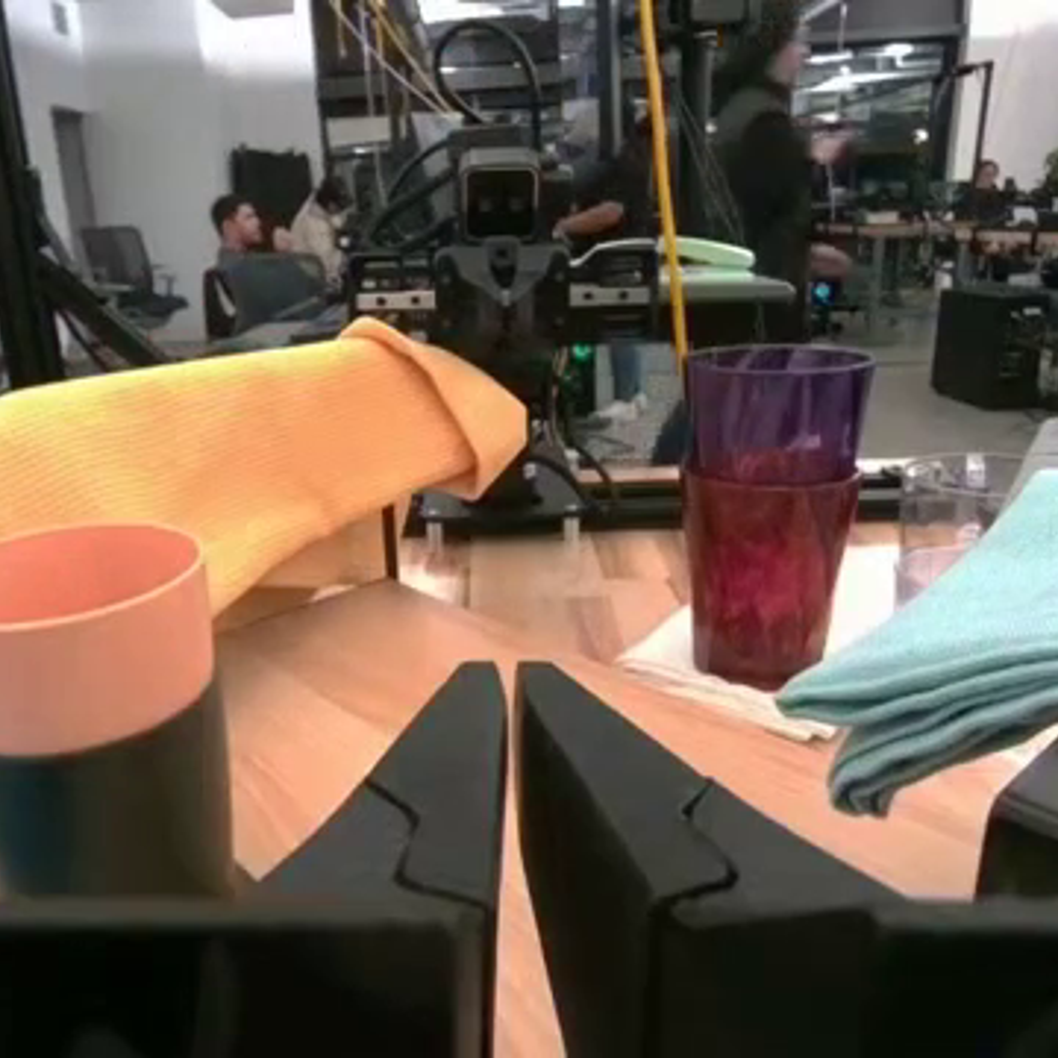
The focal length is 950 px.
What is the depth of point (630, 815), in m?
0.069
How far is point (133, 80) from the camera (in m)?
5.308
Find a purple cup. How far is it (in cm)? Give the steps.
Location: (777, 395)
Opposite edges: (692, 415), (862, 415)
Span in the image = 862 - 692 = 170 px
Real span ≈ 8.2 cm
Depth = focal length * real span / span in the image = 950 * 8.2 / 170 = 45.8 cm
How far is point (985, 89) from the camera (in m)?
4.978
